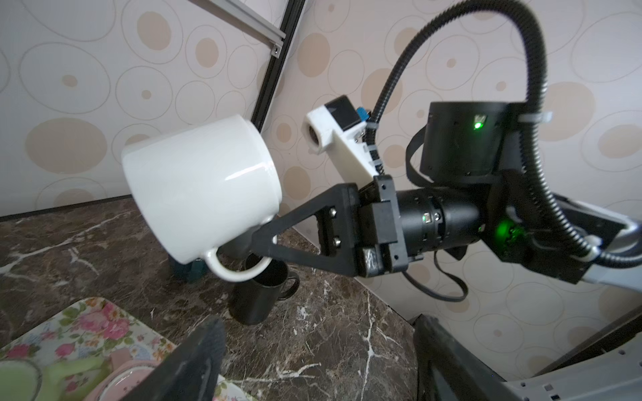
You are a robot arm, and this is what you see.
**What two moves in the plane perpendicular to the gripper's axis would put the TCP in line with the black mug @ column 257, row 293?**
9.7 cm left / 19.9 cm down

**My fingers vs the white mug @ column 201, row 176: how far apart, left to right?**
7.3 cm left

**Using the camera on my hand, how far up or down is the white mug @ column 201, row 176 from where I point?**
3.6 cm up

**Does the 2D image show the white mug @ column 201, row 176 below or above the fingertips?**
above

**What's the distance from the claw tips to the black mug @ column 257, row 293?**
about 29.5 cm

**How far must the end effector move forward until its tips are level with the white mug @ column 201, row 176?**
about 7.0 cm

